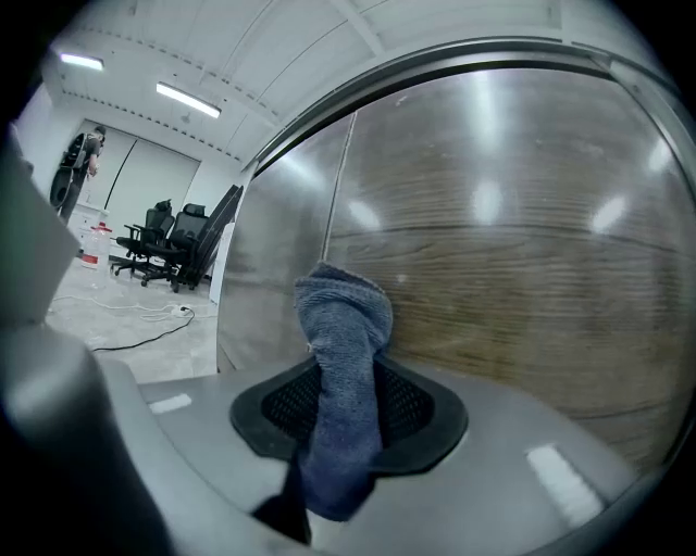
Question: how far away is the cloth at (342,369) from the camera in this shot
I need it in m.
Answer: I'd estimate 0.081 meters.

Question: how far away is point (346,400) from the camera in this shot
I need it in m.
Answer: I'd estimate 0.077 meters.

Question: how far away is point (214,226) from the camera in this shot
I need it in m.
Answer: I'd estimate 1.900 meters.

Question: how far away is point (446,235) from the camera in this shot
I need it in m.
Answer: I'd estimate 0.091 meters.

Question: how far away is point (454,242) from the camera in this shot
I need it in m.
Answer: I'd estimate 0.087 meters.

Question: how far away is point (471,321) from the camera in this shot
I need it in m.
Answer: I'd estimate 0.075 meters.

